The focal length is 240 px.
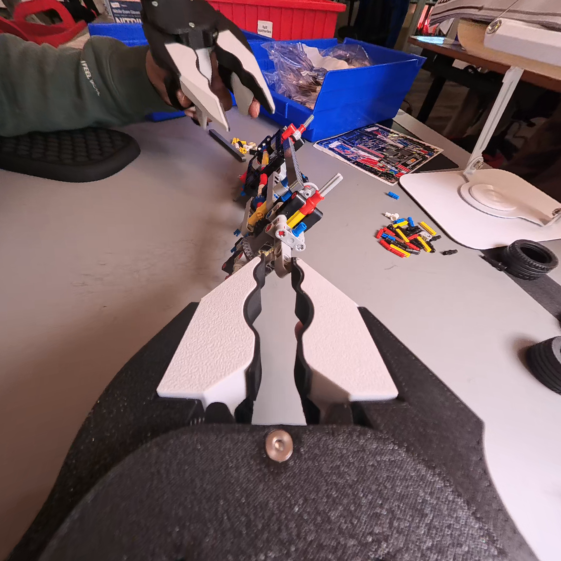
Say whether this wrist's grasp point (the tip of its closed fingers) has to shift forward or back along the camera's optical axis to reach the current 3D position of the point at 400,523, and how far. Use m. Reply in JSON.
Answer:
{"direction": "back", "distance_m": 0.113}

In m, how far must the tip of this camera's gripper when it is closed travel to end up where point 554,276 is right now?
0.324

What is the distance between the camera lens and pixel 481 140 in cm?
34.4

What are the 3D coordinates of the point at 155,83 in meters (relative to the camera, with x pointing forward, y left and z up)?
(0.303, 0.162, 0.254)

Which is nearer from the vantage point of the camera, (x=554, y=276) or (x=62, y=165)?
(x=554, y=276)

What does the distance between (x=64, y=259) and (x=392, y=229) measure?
354 millimetres

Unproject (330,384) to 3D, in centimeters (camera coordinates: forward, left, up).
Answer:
(6.6, -1.4, -2.9)

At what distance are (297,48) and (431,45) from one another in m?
1.725

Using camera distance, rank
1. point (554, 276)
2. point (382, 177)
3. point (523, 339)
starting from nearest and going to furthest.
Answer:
1. point (523, 339)
2. point (554, 276)
3. point (382, 177)

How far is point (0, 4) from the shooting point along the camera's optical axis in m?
3.234

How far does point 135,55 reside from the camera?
0.294 meters

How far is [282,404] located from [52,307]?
207mm

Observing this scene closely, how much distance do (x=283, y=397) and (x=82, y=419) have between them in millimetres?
132

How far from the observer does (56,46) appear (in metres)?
0.607

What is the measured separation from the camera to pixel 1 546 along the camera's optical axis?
11.8 cm

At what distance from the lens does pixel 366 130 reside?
481mm

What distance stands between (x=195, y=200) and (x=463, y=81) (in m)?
2.065

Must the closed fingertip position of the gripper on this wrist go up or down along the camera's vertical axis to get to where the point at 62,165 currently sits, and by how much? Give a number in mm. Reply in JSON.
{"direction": "up", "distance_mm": 130}

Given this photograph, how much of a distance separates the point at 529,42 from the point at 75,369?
0.490 meters

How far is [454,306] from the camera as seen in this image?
0.229 m

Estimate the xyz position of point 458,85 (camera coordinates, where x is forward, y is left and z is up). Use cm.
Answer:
(282.4, -213.0, 234.0)

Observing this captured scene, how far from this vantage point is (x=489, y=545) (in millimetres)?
38

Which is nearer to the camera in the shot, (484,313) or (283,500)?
(283,500)

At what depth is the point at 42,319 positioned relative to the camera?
19.2 cm

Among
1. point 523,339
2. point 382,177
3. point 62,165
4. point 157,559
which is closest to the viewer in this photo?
point 157,559

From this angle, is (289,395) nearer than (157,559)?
No

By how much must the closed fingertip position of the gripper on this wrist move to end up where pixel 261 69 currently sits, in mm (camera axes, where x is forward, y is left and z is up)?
(321, 37, 410)
